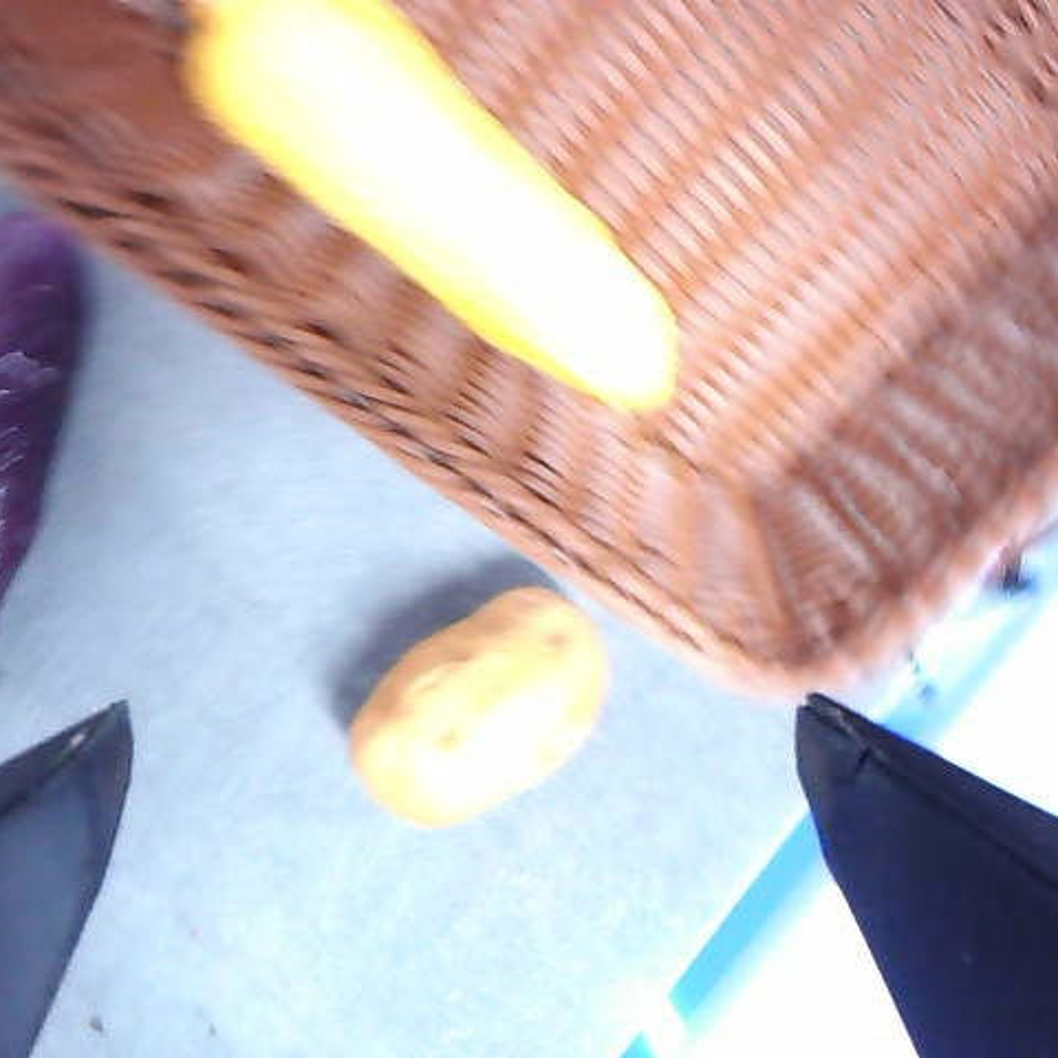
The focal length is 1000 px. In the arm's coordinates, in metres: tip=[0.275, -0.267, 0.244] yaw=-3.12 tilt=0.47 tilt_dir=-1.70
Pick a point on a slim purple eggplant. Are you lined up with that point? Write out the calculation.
Slim purple eggplant: pixel (16, 336)
Where the gripper would land: (421, 672)
Gap right in the picture ≈ -0.131 m
Gap up in the picture ≈ 0.110 m
Picture right, in the arm's axes = (cos(yaw), sin(yaw)) = (cos(-3.12), sin(-3.12)) = (-1.000, -0.022)
Picture up, in the arm's axes = (-sin(yaw), cos(yaw)) = (0.022, -1.000)
Move = gap right · picture right + gap up · picture up = -0.131 · (-1.000, -0.022) + 0.110 · (0.022, -1.000) = (0.133, -0.107) m
Target = tip + move = (0.275, -0.267) + (0.133, -0.107) = (0.408, -0.374) m
Distance to move = √(0.133² + (-0.107)²) = 0.171 m
Lined up (within 0.02 m)? 0.171 ≥ 0.02, so no
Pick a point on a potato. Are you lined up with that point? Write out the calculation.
Potato: pixel (486, 706)
Where the gripper would land: (421, 672)
Gap right in the picture ≈ 0.022 m
Gap up in the picture ≈ -0.010 m
Picture right, in the arm's axes = (cos(yaw), sin(yaw)) = (cos(-3.12), sin(-3.12)) = (-1.000, -0.022)
Picture up, in the arm's axes = (-sin(yaw), cos(yaw)) = (0.022, -1.000)
Move = gap right · picture right + gap up · picture up = 0.022 · (-1.000, -0.022) + (-0.010) · (0.022, -1.000) = (-0.022, 0.010) m
Target = tip + move = (0.275, -0.267) + (-0.022, 0.010) = (0.253, -0.257) m
Distance to move = √((-0.022)² + 0.010²) = 0.024 m
Lined up (within 0.02 m)? 0.024 ≥ 0.02, so no
